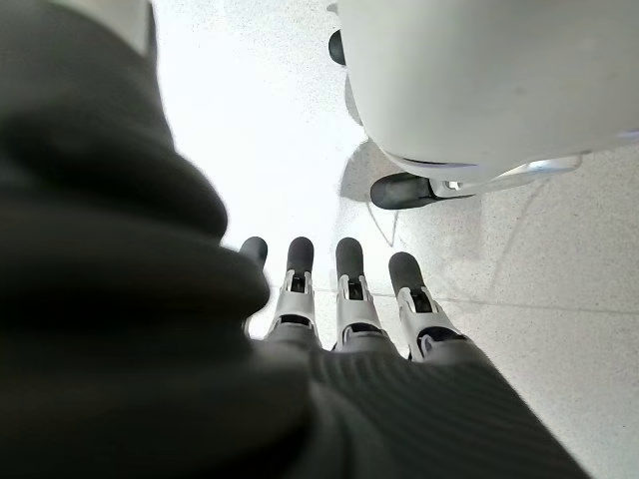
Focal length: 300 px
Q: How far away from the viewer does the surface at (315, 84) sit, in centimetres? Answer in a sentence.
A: The surface at (315, 84) is at a depth of 59.3 cm.
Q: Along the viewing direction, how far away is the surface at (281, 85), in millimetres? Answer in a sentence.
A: In this image, the depth of the surface at (281, 85) is roughly 603 mm.
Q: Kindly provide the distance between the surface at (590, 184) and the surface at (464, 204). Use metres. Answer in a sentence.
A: The actual distance between the surface at (590, 184) and the surface at (464, 204) is close to 0.203 m.
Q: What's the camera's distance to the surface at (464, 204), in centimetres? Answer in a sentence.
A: The range from the camera to the surface at (464, 204) is 51.3 cm.
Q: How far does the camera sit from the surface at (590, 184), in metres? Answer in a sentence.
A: Along the camera's viewing axis, the surface at (590, 184) is 0.487 m out.
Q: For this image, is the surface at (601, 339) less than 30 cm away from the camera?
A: No
